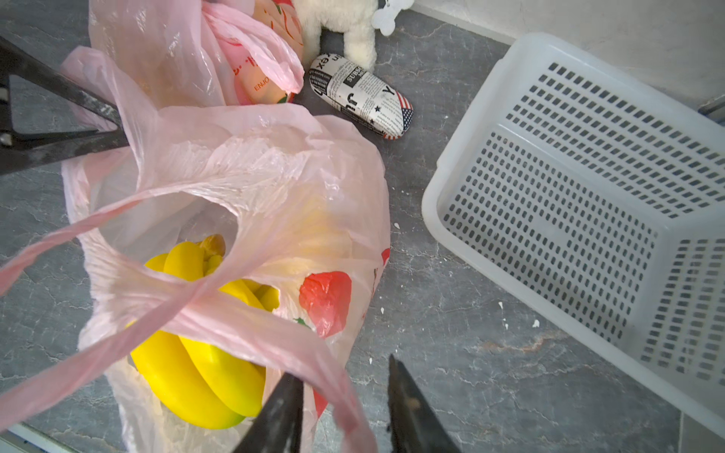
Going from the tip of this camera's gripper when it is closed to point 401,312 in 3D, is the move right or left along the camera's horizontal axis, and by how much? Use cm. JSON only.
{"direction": "right", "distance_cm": 6.5}

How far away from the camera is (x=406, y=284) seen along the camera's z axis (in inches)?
12.79

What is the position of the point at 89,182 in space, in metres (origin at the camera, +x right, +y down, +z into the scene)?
(-0.167, -0.027, 0.163)

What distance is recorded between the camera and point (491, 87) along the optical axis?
26.5cm

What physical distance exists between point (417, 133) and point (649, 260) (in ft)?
1.132

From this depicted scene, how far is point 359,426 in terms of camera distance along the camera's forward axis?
85mm

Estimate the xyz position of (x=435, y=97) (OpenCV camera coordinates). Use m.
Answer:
(0.130, -0.181, 0.382)

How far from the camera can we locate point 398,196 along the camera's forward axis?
13.72 inches

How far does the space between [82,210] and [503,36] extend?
1.863ft

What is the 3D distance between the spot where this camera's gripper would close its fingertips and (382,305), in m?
0.230

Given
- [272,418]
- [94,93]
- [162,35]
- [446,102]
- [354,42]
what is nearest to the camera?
[272,418]

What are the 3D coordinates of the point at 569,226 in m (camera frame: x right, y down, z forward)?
(0.298, -0.001, 0.343)

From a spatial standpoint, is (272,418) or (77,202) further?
(77,202)

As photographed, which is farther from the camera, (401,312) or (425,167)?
(425,167)

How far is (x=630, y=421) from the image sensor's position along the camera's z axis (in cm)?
29.9

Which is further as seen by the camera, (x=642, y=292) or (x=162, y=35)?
(x=642, y=292)

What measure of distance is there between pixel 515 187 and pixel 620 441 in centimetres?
30.0

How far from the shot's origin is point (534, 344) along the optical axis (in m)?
0.315

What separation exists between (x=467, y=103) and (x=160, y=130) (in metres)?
0.387

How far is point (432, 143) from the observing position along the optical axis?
36.6cm

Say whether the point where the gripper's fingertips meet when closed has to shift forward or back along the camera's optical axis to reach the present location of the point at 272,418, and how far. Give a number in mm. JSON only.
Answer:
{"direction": "back", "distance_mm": 29}

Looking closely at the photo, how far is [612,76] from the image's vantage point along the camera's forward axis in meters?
0.274

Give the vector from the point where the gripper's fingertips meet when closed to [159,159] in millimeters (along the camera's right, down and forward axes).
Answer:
(-125, -92, 72)

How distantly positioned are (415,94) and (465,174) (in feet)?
0.451

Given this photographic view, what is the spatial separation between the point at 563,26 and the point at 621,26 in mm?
69

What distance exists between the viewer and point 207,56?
0.225 m

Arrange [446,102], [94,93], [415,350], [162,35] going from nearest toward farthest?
[94,93]
[162,35]
[415,350]
[446,102]
